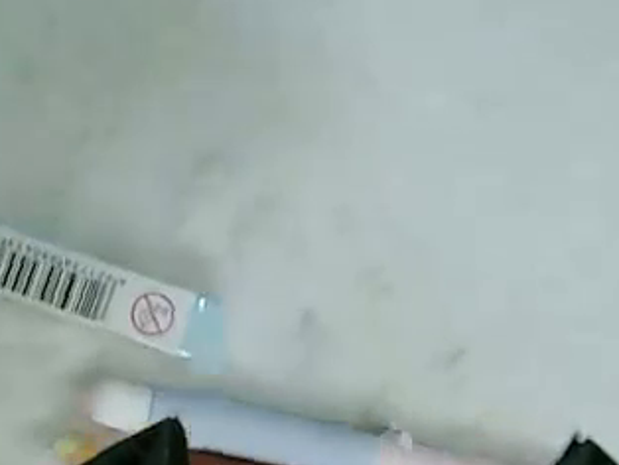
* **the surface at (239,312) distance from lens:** 22.5 cm
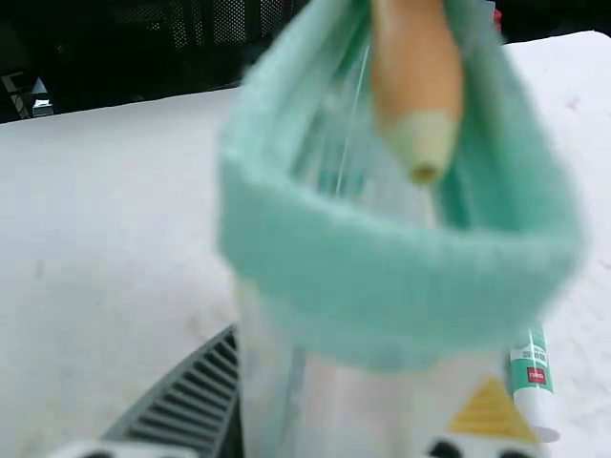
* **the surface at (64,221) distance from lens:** 32.2 cm
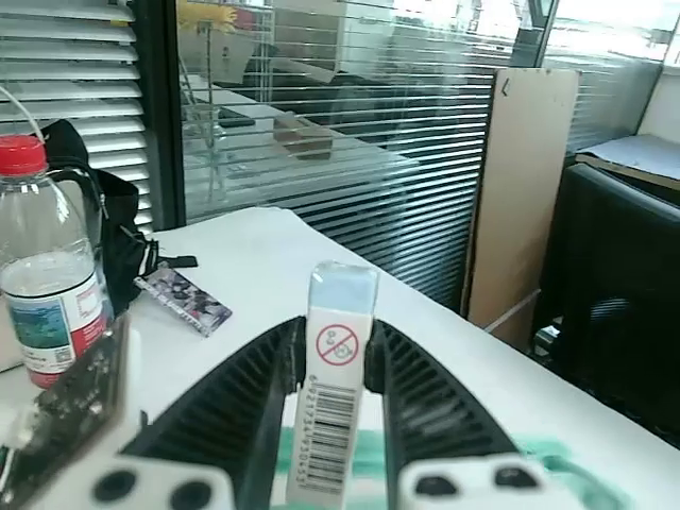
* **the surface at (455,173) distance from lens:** 108.9 cm
